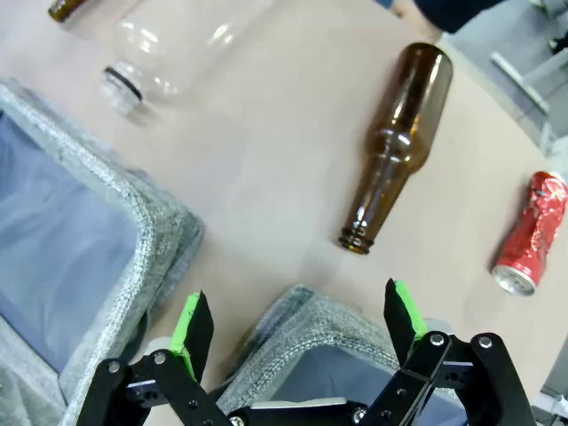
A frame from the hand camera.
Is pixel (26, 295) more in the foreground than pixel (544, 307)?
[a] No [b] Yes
b
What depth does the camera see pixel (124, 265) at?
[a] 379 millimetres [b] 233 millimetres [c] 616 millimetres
b
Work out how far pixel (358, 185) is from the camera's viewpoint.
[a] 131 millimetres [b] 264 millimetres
b
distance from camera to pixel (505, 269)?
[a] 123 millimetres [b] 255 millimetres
b
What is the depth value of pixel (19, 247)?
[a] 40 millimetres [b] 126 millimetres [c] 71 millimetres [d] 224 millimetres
d
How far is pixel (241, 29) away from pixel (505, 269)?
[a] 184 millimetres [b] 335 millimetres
b
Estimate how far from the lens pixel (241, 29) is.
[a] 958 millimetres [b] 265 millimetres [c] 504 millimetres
b
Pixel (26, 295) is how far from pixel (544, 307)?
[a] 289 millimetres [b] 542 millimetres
b
